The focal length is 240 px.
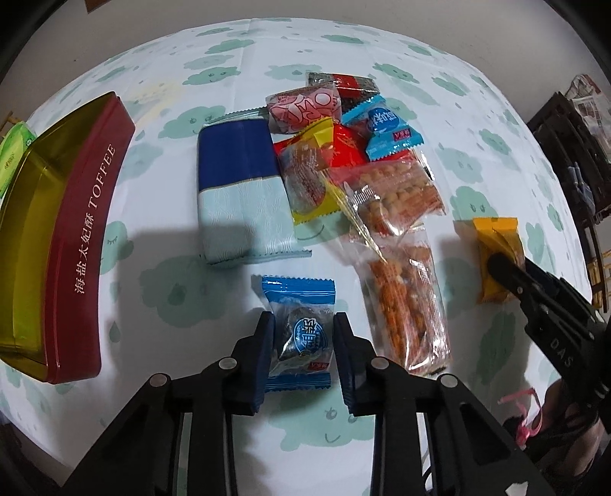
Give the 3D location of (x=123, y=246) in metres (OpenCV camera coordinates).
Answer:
(-0.129, -0.009, 0.131)

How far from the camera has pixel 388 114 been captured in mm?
135

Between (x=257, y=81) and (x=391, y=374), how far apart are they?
0.268 meters

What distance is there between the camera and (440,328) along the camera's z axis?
11.7cm

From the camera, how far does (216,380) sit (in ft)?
0.217

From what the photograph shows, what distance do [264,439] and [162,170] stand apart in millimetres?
201

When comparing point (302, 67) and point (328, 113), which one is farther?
point (302, 67)

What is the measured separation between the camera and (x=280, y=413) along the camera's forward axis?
0.113 metres

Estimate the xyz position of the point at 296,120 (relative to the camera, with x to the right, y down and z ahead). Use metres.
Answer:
(-0.006, -0.100, 0.148)

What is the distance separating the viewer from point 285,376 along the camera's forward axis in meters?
0.111

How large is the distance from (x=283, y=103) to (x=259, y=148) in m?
0.039

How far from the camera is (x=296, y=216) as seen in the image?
0.137m

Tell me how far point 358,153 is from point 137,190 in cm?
16.9

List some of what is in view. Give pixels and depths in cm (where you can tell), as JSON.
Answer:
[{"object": "cloud-print bench", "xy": [143, 343], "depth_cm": 11.5}, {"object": "open dark-red toffee tin", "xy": [82, 240]}, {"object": "small blue-ended clear candy wrapper", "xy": [302, 336]}]

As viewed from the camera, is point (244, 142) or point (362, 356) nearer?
point (362, 356)

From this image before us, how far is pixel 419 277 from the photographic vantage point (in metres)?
0.126

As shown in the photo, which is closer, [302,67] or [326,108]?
[326,108]

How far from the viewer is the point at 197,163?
0.505ft
